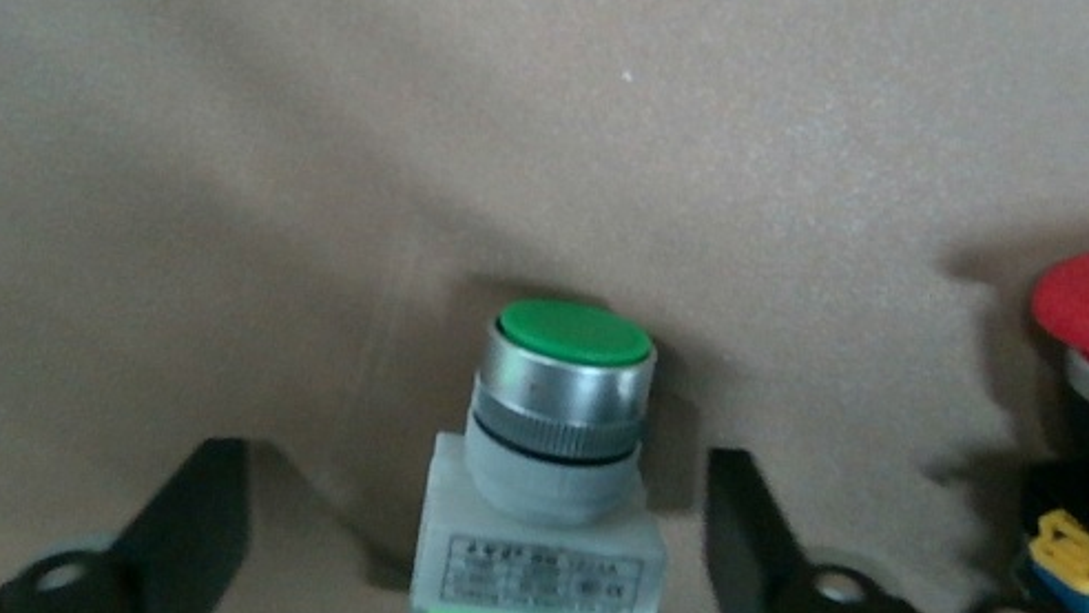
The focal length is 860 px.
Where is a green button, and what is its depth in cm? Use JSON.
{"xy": [581, 335], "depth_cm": 13.2}
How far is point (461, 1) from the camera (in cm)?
13.7
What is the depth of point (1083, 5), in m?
0.142
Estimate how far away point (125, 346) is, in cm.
14.5
